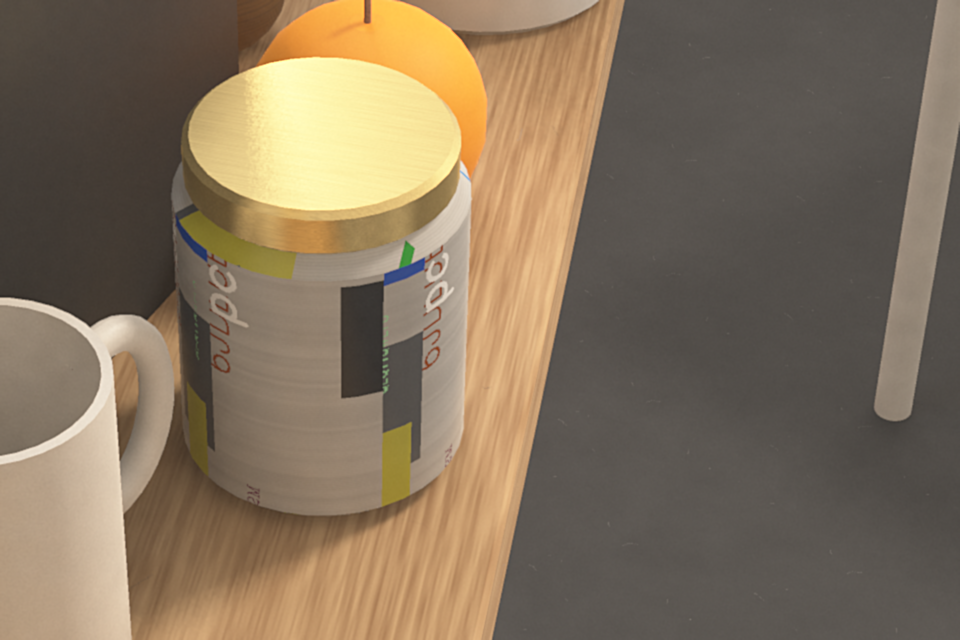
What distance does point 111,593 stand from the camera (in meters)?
0.740

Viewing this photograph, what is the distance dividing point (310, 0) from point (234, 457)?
281mm

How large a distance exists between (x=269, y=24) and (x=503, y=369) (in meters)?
0.186

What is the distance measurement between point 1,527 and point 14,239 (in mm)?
118

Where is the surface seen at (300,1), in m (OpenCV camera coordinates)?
(-0.067, -0.119, 1.033)

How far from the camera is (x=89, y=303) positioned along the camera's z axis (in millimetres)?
843

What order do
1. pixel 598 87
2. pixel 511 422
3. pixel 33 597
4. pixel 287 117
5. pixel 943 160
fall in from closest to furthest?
pixel 33 597 → pixel 287 117 → pixel 511 422 → pixel 598 87 → pixel 943 160

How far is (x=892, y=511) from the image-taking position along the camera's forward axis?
201.5 cm

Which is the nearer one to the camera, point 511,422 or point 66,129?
point 66,129

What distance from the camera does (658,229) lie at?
227.3 cm

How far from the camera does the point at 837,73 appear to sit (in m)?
2.460

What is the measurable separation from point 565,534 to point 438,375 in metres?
1.200

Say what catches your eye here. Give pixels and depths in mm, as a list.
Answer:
- jar (322, 285): 754 mm

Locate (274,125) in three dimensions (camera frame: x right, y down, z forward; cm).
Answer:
(-5.7, -5.4, 77.4)

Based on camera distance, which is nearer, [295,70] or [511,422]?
[295,70]

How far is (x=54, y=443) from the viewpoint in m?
0.691

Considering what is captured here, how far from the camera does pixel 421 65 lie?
882 millimetres

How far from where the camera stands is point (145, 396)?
2.549ft
